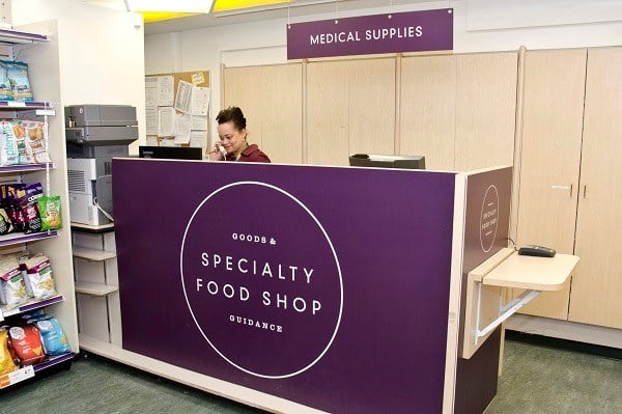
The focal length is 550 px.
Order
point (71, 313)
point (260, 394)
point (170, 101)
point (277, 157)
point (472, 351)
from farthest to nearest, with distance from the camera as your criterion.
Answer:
point (170, 101), point (277, 157), point (71, 313), point (260, 394), point (472, 351)

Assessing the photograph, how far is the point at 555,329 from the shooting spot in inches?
167

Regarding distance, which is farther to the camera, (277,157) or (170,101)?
(170,101)

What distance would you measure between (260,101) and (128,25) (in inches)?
51.7

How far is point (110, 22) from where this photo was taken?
4434 millimetres

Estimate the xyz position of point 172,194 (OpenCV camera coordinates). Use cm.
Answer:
(-81, -7, 325)

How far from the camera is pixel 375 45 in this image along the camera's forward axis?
3.57m

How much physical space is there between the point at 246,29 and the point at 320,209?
11.6 feet

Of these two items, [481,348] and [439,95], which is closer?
[481,348]

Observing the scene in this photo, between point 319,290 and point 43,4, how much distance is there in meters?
2.97

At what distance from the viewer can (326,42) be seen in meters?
3.73

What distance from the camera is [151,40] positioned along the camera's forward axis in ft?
21.0

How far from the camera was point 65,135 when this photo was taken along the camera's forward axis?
3529 mm

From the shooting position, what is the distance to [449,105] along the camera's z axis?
14.3ft

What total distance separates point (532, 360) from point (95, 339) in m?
3.03

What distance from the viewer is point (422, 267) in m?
2.48

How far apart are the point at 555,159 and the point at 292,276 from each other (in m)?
2.34

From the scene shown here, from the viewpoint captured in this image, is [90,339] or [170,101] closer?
[90,339]

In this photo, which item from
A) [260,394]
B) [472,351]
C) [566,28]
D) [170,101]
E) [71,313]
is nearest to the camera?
[472,351]

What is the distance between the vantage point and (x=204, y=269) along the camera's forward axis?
317 centimetres

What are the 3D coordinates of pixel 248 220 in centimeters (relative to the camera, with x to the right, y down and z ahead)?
(-34, 7, 297)

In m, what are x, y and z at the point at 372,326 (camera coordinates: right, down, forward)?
(0.29, 0.57, 2.63)

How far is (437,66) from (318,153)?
127 cm
